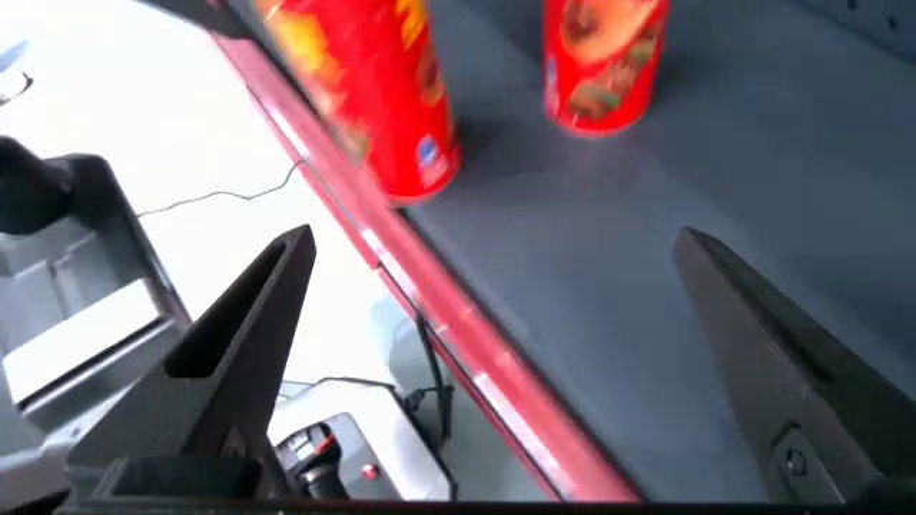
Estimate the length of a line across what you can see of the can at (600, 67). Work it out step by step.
True size: about 6.0 cm
Opposite edges: (544, 67), (656, 67)
Apparent size = 656 - 544 = 112 px
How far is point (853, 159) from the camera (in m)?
0.257
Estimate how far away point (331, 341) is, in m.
1.236
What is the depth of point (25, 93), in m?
1.935
